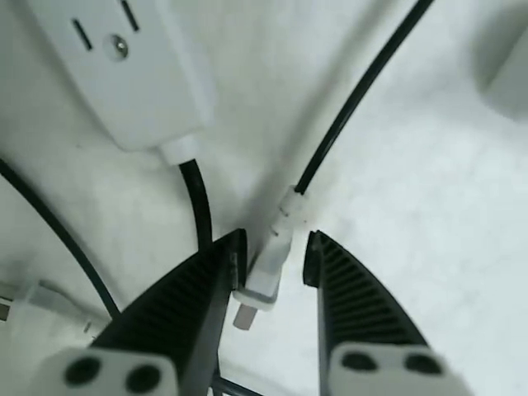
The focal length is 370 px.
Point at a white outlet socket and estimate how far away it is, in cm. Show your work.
Position in the image: (132, 66)
Endpoints: (81, 96), (186, 33)
Apparent span = √((186 − 81)² + (96 − 33)²) = 122 px
True span ≈ 3.0 cm
Depth = focal length × true span / apparent span = 370 × 3.0 / 122 = 9.1 cm
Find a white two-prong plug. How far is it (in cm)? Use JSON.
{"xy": [266, 268], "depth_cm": 12.3}
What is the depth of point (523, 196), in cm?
12.2
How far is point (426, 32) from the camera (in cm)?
10.0
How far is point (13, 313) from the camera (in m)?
0.14
